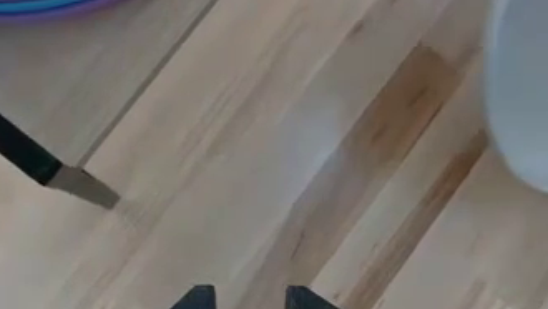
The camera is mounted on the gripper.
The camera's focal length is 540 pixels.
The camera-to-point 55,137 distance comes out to 0.216 meters.
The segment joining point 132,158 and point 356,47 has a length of 0.183 meters.
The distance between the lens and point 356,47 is 0.417 meters.
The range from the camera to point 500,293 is 0.398 meters.
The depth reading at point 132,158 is 0.367 meters.
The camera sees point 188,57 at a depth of 0.390 meters.
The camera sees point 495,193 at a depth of 0.413 meters.
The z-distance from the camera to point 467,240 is 0.402 meters.
